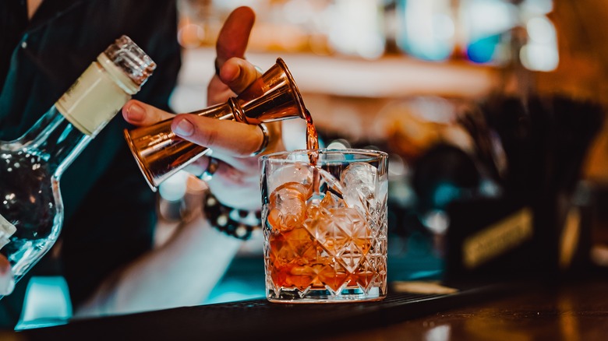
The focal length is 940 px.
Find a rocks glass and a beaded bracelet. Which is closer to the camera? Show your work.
Rocks glass: pixel (325, 225), depth ≈ 57.6 cm
Beaded bracelet: pixel (231, 218), depth ≈ 79.7 cm
Compare the depths: 57.6 < 79.7
Closer to the camera: rocks glass
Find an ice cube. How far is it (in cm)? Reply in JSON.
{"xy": [360, 186], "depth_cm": 59.0}
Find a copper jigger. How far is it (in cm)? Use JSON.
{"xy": [238, 108], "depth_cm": 61.3}
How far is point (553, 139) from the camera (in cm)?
95.8
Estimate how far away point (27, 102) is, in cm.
77.7
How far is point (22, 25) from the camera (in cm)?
78.5
